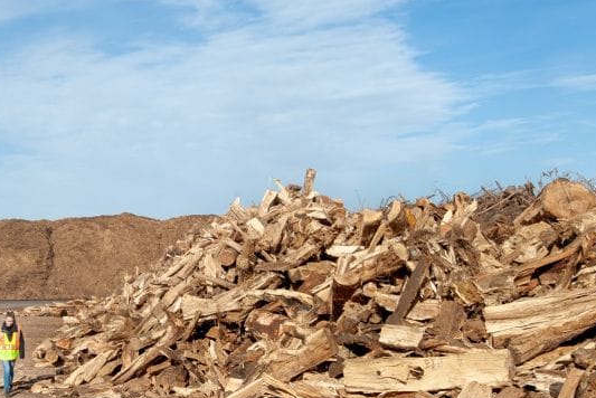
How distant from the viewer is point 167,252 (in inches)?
754

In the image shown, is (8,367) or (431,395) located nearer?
(431,395)

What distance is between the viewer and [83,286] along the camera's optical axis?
1737 inches

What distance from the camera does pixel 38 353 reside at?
15411 millimetres

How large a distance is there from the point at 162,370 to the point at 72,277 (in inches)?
1305

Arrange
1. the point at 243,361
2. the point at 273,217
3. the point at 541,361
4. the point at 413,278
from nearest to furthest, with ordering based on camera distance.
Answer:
the point at 541,361 < the point at 413,278 < the point at 243,361 < the point at 273,217

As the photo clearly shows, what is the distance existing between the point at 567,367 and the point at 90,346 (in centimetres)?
891

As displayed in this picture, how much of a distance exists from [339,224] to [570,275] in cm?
436

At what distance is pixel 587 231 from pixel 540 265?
61 cm

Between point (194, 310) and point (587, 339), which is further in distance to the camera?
point (194, 310)

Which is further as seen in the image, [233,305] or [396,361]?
[233,305]

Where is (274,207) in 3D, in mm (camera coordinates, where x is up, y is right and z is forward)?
(-164, -447, 15450)

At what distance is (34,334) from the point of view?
19987 millimetres

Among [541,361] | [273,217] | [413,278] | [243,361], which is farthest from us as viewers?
[273,217]

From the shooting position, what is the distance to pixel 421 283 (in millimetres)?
9849

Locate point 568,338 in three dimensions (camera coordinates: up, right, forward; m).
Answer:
(-1.35, 2.56, 8.45)

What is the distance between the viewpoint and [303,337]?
10.8m

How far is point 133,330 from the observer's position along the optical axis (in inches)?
560

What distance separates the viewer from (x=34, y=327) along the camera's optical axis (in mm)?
21531

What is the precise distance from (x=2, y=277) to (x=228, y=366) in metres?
34.2

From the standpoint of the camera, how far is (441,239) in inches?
411

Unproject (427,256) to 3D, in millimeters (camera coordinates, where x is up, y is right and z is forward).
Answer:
(-679, 1473, 10045)

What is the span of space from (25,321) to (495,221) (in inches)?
611
